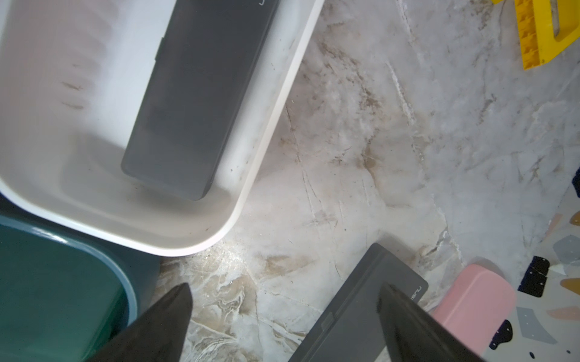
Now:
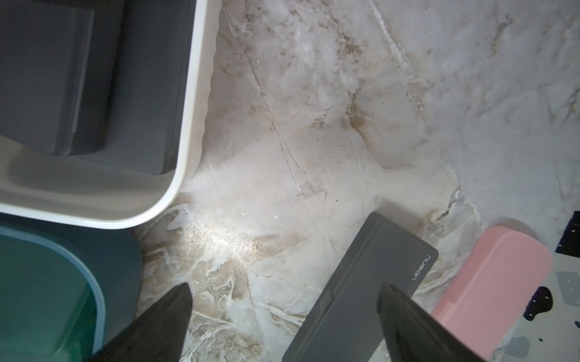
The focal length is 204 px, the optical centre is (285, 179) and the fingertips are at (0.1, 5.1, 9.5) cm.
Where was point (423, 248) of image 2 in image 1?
[415, 278]
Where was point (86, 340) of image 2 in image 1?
[103, 343]
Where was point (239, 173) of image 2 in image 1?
[262, 196]
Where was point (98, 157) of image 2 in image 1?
[144, 175]
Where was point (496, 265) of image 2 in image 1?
[472, 299]
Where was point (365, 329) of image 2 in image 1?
[361, 350]
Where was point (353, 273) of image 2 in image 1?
[356, 297]
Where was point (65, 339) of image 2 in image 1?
[92, 344]
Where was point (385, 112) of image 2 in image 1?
[393, 158]
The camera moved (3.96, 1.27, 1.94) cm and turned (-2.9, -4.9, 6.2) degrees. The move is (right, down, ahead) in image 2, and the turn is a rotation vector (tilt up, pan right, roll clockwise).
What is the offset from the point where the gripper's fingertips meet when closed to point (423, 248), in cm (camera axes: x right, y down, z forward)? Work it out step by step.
Match in image 1: (415, 278)
Lens distortion: small
Corrected for the turn = (415, 278) rotated by (2.9, 4.9, -6.2) degrees = (448, 255)
Shift in x = 448 − 423 = 25 px
Pixels from centre = 448 − 285 = 163 px
Depth = (focal length × move right − pixels from centre × move ahead) ÷ shift = (204 × 3.96 − 163 × 1.94) ÷ 25 = (807.84 − 316.22) ÷ 25 = 491.62 ÷ 25 = 19.7 cm
Right of the camera ≈ 13.3 cm
Down from the camera ≈ 6.2 cm
Offset = (right, down, depth) − fingertips = (13.3, 6.2, 19.7) − (0.1, 5.1, 9.5) = (13.2, 1.1, 10.2) cm
If I closed now, would that point be between the fingertips? no
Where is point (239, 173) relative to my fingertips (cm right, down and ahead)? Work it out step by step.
Match in image 1: (262, 196)
Lens distortion: small
Corrected for the turn = (262, 196) rotated by (2.9, 4.9, -6.2) degrees = (281, 187)
Shift in x = 281 − 239 = 42 px
Pixels from centre = 281 − 285 = -4 px
Depth = (focal length × move right − pixels from centre × move ahead) ÷ shift = (204 × 3.96 − (-4) × 1.94) ÷ 42 = (807.84 − (-7.76)) ÷ 42 = 815.6 ÷ 42 = 19.4 cm
Right of the camera = (x − centre x) × depth ÷ focal length = (239 − 285) × 19.4 ÷ 204 = -4.4 cm
Down from the camera = (y − centre y) × depth ÷ focal length = (173 − 179) × 19.4 ÷ 204 = -0.6 cm
Offset = (right, down, depth) − fingertips = (-4.4, -0.6, 19.4) − (0.1, 5.1, 9.5) = (-4.5, -5.7, 9.9) cm
If I closed now, would that point be between the fingertips? no
